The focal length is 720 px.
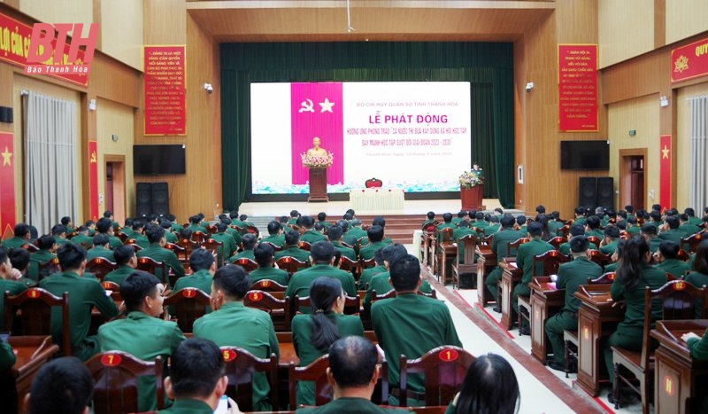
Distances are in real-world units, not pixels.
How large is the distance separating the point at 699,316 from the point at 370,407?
318cm

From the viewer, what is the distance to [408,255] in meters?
3.84

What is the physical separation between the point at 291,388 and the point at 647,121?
13587mm

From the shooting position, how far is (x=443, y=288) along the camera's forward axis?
999cm

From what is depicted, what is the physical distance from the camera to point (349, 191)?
19.6 m

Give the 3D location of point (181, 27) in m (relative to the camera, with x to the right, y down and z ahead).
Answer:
(-3.82, -3.96, 16.03)

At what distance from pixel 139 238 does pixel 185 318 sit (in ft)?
14.0

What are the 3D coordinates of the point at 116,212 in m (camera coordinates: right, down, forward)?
(-5.18, 0.12, 15.77)

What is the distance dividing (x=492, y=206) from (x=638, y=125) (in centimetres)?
462

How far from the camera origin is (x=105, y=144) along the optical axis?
47.6ft

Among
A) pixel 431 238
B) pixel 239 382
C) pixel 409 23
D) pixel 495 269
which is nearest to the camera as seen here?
pixel 239 382

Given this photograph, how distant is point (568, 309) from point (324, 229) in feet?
16.4

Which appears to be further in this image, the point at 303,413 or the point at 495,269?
the point at 495,269

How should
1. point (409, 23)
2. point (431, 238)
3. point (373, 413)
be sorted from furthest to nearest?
1. point (409, 23)
2. point (431, 238)
3. point (373, 413)

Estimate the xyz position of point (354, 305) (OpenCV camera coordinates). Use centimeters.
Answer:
(0, 59, 433)

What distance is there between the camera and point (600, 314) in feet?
15.7

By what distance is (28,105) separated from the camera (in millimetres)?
11000

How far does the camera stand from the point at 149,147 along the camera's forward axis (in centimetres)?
1616

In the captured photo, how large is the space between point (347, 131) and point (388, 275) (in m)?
14.8

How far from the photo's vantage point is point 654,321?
15.0ft

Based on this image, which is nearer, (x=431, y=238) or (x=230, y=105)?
(x=431, y=238)

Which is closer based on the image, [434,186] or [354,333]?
[354,333]

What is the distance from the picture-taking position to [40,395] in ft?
6.28
